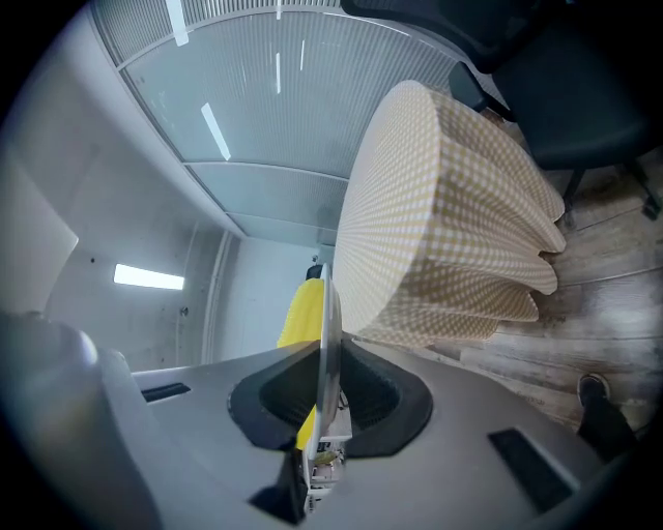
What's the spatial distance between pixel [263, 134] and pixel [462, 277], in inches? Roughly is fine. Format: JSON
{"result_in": 52}
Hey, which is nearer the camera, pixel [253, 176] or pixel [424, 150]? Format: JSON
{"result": "pixel [424, 150]"}
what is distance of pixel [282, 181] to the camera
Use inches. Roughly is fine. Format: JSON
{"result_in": 53}
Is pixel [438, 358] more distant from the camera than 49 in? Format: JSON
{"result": false}
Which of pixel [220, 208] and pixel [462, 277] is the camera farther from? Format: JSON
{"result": "pixel [220, 208]"}
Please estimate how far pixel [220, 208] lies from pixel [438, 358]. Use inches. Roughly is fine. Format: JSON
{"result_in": 116}
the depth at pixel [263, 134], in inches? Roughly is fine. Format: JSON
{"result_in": 33}
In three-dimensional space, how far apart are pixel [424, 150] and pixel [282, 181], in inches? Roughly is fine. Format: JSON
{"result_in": 57}
